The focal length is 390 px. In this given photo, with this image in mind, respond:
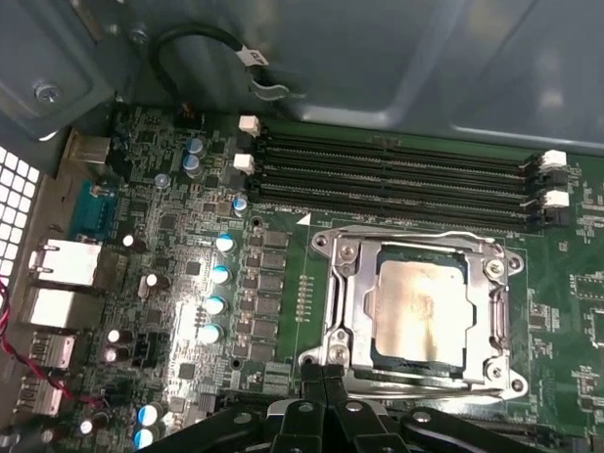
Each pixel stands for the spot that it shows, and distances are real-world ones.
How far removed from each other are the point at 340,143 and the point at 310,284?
2.85 inches

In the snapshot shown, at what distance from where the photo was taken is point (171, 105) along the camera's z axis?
200 millimetres

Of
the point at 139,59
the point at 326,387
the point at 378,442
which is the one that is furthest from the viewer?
the point at 139,59

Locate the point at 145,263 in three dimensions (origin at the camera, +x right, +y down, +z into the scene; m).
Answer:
(-0.074, 0.018, 0.182)

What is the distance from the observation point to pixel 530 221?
0.613ft

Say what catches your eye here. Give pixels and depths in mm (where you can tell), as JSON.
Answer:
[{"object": "silver cpu cover", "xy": [347, 288], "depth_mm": 177}, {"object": "thin wire lever", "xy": [408, 235]}]

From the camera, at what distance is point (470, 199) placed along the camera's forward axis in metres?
0.193

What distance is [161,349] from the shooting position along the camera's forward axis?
0.564 feet

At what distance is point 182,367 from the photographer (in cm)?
17.0

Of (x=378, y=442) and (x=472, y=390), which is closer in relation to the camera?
(x=378, y=442)

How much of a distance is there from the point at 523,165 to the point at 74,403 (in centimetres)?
23.3

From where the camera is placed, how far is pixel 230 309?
0.177m

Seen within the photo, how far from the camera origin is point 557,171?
0.592 ft

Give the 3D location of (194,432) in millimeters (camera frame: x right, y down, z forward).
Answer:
(-26, 51, 94)

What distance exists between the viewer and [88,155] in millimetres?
168

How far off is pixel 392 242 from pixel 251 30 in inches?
4.30

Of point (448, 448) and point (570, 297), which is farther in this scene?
point (570, 297)

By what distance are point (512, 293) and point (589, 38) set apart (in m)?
0.108
